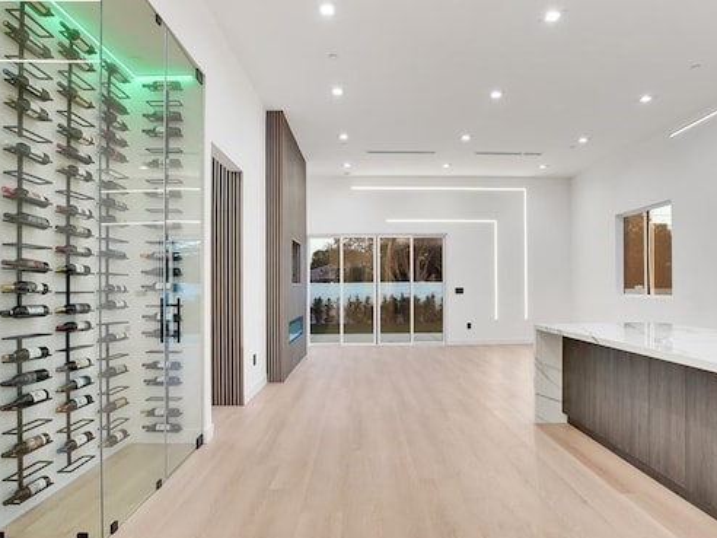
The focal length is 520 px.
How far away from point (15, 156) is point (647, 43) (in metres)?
4.92

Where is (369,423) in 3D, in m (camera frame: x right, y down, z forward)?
(0.09, 1.30, 4.35)

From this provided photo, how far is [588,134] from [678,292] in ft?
8.22

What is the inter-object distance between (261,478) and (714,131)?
6489 mm

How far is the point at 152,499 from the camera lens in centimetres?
280

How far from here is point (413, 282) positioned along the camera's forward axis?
10.2 meters

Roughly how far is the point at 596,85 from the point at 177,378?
5.13 metres

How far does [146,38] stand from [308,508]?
9.04 feet

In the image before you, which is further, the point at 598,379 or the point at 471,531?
the point at 598,379

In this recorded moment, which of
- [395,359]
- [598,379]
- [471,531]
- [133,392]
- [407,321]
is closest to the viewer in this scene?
[471,531]

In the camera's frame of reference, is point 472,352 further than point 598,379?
Yes

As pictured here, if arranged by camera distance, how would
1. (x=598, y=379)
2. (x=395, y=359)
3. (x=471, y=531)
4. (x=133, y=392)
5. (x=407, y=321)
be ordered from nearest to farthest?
(x=471, y=531)
(x=133, y=392)
(x=598, y=379)
(x=395, y=359)
(x=407, y=321)

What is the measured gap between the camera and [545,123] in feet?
22.7

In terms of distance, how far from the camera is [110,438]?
2646mm

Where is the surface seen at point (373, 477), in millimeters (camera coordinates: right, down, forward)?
(93, 1250, 3092)

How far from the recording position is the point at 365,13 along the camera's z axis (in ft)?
13.5

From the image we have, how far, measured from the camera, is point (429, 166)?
9367 millimetres

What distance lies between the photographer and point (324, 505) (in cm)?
269

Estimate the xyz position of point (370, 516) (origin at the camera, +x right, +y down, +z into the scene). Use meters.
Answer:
(0.06, 1.23, 2.55)

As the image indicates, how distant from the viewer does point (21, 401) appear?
2.30m

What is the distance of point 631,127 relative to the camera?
7.13 m

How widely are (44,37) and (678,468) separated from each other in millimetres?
3911

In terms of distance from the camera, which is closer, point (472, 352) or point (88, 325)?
point (88, 325)
